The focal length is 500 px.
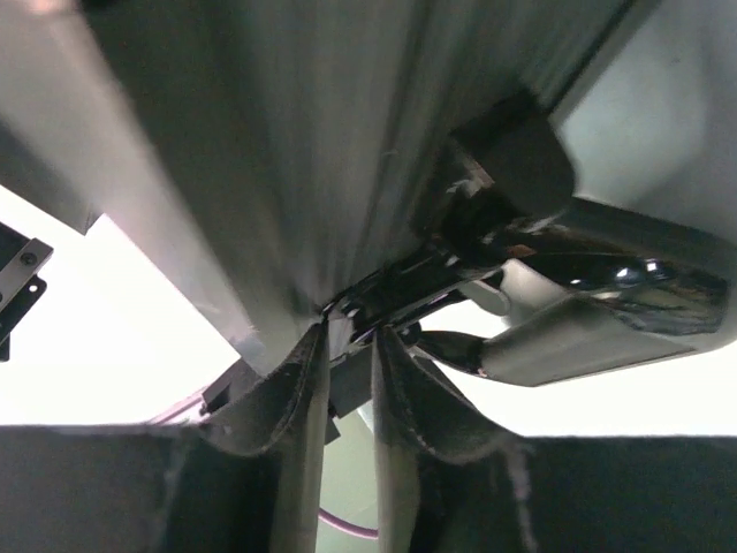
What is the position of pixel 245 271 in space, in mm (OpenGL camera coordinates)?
(-20, 1, -78)

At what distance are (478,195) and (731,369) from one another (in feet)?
0.276

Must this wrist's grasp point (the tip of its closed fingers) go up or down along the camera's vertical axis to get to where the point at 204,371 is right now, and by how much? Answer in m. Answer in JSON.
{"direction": "down", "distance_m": 0.130}

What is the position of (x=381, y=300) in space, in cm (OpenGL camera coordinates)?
(0.4, -0.7, -14.0)

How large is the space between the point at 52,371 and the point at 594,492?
2.447 ft

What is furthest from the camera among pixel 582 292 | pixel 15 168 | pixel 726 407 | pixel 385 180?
pixel 15 168

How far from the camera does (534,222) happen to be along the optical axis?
7.6cm

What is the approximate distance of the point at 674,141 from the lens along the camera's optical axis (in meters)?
0.100

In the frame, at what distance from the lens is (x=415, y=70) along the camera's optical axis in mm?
54

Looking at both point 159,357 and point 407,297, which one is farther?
point 159,357

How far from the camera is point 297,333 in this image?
14.2 cm

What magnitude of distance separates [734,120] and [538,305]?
0.065 m

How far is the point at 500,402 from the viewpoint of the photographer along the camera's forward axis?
0.874 feet

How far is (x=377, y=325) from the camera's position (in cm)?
14.8

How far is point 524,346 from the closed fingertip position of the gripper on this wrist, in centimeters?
5.5

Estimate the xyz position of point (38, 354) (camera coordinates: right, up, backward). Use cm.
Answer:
(-41.9, -9.9, -61.1)

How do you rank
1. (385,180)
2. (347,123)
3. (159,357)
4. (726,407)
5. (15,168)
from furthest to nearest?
(159,357), (15,168), (726,407), (385,180), (347,123)

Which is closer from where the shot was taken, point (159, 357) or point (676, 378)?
point (676, 378)

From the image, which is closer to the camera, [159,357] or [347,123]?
[347,123]

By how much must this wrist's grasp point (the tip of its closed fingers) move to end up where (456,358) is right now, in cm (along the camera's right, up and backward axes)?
(4.1, -1.5, -4.8)

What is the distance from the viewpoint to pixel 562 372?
15.2 centimetres

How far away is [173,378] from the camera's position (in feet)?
2.409

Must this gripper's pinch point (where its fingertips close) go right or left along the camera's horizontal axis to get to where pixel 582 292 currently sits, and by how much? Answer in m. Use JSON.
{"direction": "right", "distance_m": 0.048}

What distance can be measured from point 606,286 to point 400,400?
0.147 feet

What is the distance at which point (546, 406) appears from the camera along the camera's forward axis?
218 millimetres

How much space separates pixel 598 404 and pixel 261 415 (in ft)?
0.464
